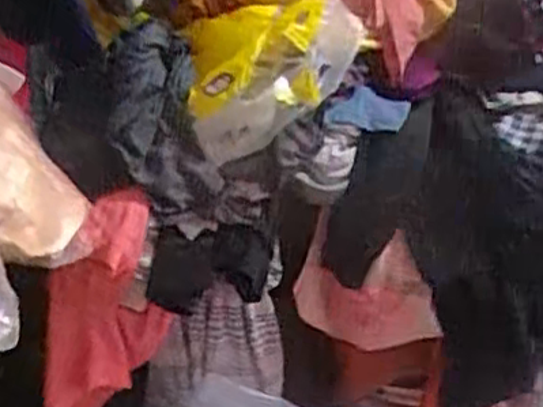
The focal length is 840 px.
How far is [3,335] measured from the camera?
71.3 centimetres

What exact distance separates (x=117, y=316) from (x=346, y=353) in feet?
1.102

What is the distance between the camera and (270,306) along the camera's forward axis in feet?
3.711

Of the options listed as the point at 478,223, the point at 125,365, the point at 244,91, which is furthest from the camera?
the point at 478,223

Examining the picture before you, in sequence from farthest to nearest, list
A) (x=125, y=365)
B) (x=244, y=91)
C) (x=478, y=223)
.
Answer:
(x=478, y=223) → (x=125, y=365) → (x=244, y=91)

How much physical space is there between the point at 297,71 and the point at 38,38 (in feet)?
1.031

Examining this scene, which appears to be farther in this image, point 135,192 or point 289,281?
point 289,281

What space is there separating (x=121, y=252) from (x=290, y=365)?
354 millimetres

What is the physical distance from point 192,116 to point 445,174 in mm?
348

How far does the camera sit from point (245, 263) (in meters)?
1.070

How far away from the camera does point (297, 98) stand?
102.7cm

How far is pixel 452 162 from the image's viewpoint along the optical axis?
3.682 ft

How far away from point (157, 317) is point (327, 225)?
251 mm

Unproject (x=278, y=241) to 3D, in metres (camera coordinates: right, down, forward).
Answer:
(0.009, 0.049, 1.077)

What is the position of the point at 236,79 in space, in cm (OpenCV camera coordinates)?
(-4.2, -14.6, 98.9)

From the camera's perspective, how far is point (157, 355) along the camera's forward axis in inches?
43.12

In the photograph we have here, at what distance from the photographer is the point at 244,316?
1.081m

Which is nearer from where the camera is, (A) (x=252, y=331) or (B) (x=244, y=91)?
(B) (x=244, y=91)

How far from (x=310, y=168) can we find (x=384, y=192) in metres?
0.106

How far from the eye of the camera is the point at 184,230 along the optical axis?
1013 mm

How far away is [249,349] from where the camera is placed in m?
1.116

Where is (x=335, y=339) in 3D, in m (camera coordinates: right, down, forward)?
(0.089, 0.189, 1.166)

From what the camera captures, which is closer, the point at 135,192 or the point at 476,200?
the point at 135,192
